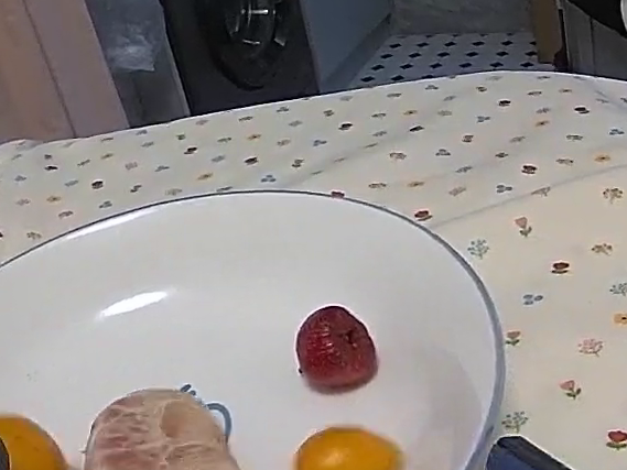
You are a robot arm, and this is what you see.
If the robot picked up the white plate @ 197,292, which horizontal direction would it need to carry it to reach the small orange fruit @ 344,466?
Right
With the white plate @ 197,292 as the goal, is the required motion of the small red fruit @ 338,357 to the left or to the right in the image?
Left
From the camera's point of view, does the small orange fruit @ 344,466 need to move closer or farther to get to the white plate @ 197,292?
Farther
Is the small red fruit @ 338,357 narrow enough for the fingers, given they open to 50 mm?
Yep
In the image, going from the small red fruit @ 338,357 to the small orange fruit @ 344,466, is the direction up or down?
Down
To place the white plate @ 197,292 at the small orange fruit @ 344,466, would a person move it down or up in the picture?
Down
